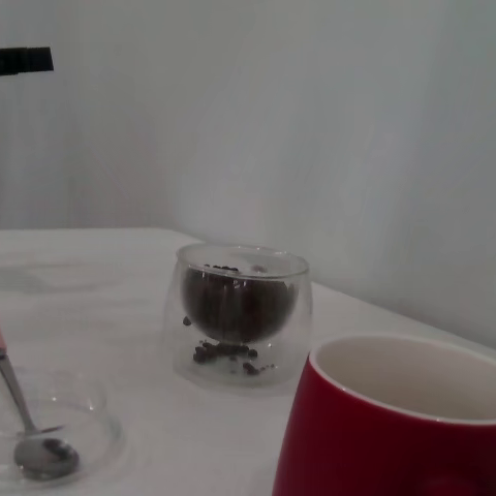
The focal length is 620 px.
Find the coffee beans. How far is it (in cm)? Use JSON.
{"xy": [239, 301], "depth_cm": 37.7}
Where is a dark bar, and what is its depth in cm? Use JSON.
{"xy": [4, 60], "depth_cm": 48.6}
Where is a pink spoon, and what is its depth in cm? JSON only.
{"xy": [5, 372], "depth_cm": 33.7}
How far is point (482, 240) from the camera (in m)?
0.529
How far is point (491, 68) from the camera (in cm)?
50.7
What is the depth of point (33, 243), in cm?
70.8
